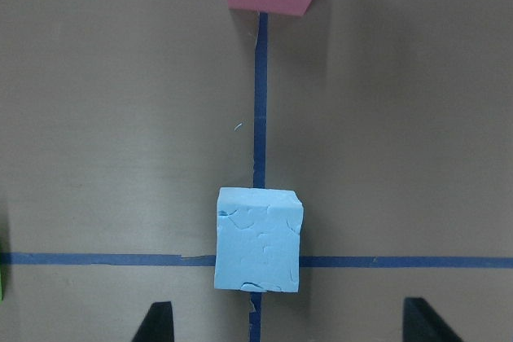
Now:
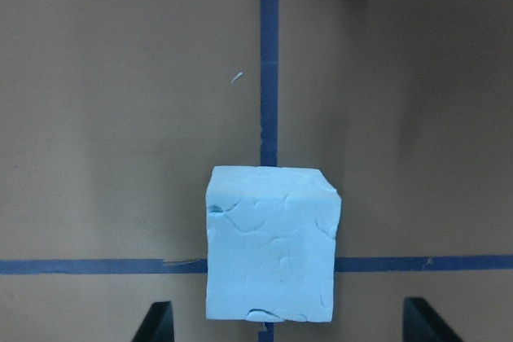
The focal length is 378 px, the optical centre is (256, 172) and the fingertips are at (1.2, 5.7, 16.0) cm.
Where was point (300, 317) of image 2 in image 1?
[277, 289]
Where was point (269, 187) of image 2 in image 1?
[258, 200]
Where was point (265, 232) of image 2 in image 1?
[254, 229]
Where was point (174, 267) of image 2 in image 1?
[189, 261]
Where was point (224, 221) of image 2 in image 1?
[228, 221]
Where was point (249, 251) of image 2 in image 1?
[244, 241]
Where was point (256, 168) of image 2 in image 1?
[250, 189]
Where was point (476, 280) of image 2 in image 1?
[410, 275]
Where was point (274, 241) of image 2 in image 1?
[260, 235]
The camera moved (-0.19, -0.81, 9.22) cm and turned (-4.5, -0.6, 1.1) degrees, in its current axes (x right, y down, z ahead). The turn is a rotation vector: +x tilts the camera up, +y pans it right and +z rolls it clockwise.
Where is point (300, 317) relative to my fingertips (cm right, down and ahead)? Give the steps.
Match in image 1: (277, 289)
Lens distortion: small
With the camera's turn undone = (277, 289) rotated by (4.5, 0.6, -1.1) degrees = (282, 257)
Disparity in y = 257 - 317 = -60 px
Pixels from centre = 257 - 172 = 85 px
Depth = (focal length * move down - pixels from centre * move ahead) / disparity = (378 * (-0.81) - 85 * 9.22) / (-60) = (-306.18 - 783.7) / (-60) = -1089.88 / (-60) = 18.2 cm
Right of the camera = (x - centre x) * depth / focal length = (300 - 256) * 18.2 / 378 = 2.1 cm
Down from the camera = (y - centre y) * depth / focal length = (317 - 172) * 18.2 / 378 = 7.0 cm
Offset = (right, down, depth) - fingertips = (2.1, 7.0, 18.2) - (1.2, 5.7, 16.0) = (0.9, 1.3, 2.2) cm
Between the fingers? no
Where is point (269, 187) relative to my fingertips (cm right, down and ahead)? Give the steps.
Match in image 1: (258, 200)
Lens distortion: small
With the camera's turn undone = (258, 200) rotated by (4.5, 0.6, -1.1) degrees = (262, 170)
Disparity in y = 170 - 187 = -17 px
Pixels from centre = 170 - 172 = -2 px
Depth = (focal length * move down - pixels from centre * move ahead) / disparity = (378 * (-0.81) - (-2) * 9.22) / (-17) = (-306.18 - (-18.44)) / (-17) = -287.74 / (-17) = 16.9 cm
Right of the camera = (x - centre x) * depth / focal length = (269 - 256) * 16.9 / 378 = 0.6 cm
Down from the camera = (y - centre y) * depth / focal length = (187 - 172) * 16.9 / 378 = 0.7 cm
Offset = (right, down, depth) - fingertips = (0.6, 0.7, 16.9) - (1.2, 5.7, 16.0) = (-0.6, -5.0, 0.9) cm
Between the fingers? no
